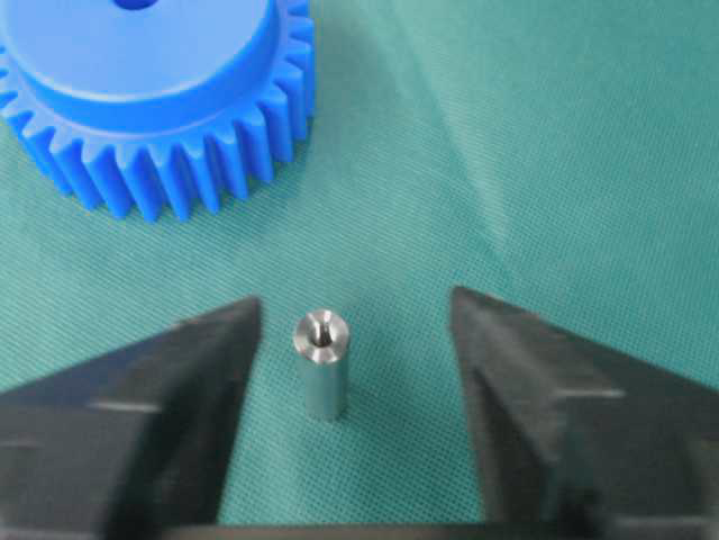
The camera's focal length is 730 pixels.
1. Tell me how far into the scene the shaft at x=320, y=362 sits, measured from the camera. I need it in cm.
15.2 cm.
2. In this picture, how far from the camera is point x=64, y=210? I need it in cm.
20.4 cm.
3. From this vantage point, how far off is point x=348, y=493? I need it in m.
0.171 m.
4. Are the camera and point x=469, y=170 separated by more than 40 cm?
Nope.
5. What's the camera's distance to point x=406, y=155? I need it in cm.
21.2 cm.
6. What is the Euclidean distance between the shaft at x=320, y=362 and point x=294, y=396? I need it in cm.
3.2 cm.
